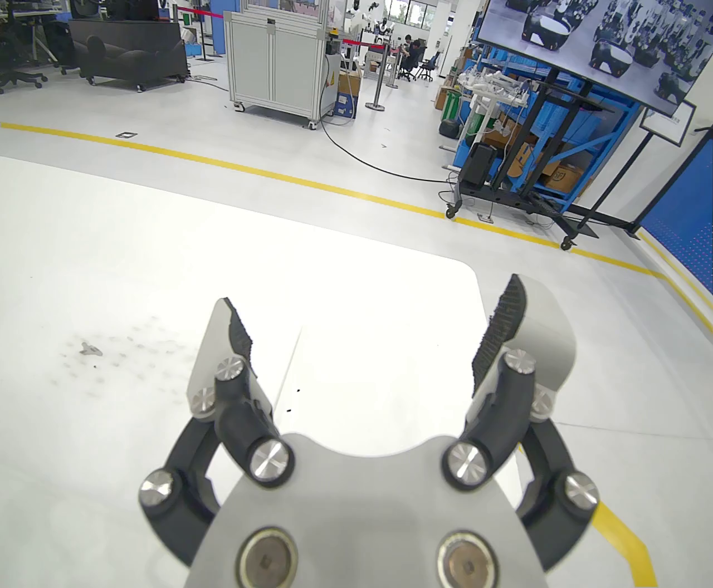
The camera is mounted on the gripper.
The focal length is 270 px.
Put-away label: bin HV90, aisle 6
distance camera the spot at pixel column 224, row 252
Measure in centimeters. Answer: approximately 35.9 centimetres
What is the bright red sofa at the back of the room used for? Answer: The sofa at the back is black or dark grey, not red, and the picture doesn't show what it's used for.
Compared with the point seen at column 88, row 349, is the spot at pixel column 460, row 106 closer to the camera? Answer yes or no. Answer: no
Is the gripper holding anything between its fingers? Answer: No, it's empty.
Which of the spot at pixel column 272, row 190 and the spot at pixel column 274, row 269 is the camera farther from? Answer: the spot at pixel column 272, row 190
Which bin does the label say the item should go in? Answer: Bin HV90
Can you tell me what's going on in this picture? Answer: An open two-fingered gripper is held over a white surface in a bright workshop-like room with yellow floor lines, a large screen on a wheeled stand, a sofa and a white cabinet.
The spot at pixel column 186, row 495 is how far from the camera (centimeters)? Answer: approximately 6.3 centimetres
